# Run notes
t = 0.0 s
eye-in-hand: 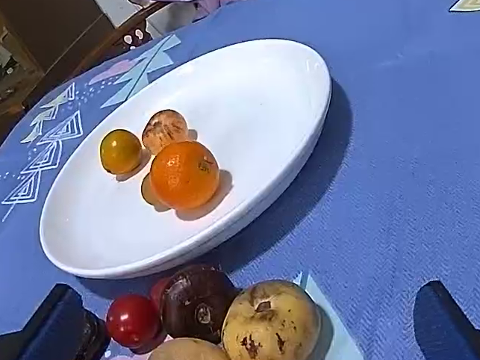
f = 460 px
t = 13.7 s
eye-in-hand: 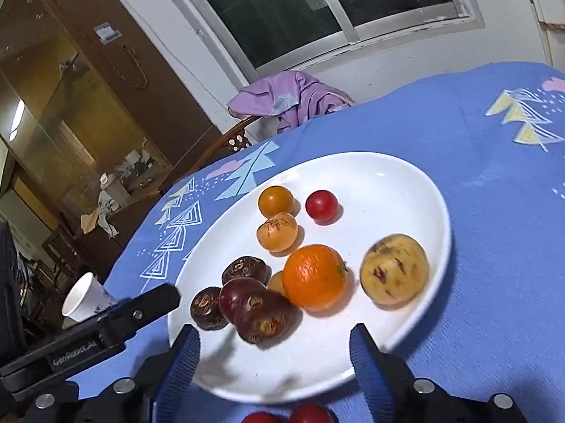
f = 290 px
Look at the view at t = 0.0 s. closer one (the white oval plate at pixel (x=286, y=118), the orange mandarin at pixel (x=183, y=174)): the orange mandarin
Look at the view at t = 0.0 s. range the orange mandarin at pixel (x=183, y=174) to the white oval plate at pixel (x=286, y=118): 99 millimetres
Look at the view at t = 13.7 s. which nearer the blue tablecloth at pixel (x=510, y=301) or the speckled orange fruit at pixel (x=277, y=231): the blue tablecloth
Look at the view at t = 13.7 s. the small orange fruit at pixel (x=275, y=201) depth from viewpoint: 295 millimetres
